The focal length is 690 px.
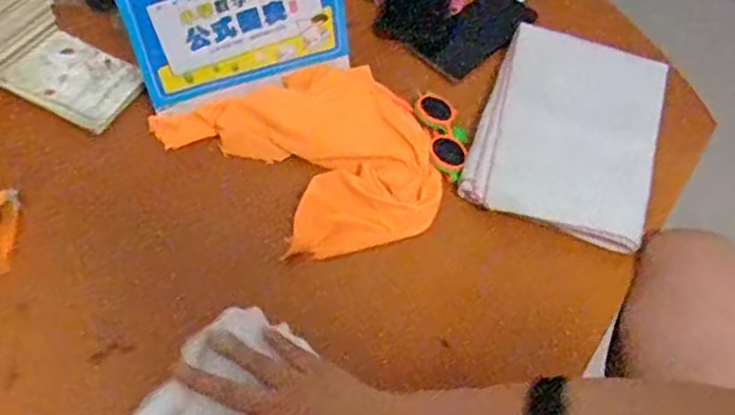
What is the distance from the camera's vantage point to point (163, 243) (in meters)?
0.666

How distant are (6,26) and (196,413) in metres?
0.440

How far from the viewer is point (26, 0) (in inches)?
27.65

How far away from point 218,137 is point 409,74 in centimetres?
22.7

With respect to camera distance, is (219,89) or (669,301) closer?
(669,301)

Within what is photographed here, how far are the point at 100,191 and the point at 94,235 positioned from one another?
0.155 ft

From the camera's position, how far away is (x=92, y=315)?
0.625 metres

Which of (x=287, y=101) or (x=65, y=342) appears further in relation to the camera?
(x=287, y=101)

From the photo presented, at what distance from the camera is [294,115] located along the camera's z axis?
693mm

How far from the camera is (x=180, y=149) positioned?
0.698m

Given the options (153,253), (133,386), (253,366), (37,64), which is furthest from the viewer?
(37,64)

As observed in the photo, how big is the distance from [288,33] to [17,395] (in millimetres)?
406

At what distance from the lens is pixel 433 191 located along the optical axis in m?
0.672

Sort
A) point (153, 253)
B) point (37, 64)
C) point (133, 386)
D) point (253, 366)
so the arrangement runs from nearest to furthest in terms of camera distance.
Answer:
point (253, 366) → point (133, 386) → point (153, 253) → point (37, 64)

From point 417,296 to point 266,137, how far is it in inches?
8.62

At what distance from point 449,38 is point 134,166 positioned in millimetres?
371

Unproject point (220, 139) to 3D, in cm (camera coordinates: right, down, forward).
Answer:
(-14.6, -6.8, 69.6)

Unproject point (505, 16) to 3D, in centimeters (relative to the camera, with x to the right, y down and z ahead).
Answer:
(15.6, -21.6, 77.7)

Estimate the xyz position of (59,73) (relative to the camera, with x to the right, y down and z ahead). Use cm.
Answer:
(-32.2, -14.1, 73.8)

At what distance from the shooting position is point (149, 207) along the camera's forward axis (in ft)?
2.232

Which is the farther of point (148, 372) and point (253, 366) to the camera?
point (148, 372)

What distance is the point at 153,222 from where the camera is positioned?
67.5 centimetres

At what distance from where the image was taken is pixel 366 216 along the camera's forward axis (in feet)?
2.158
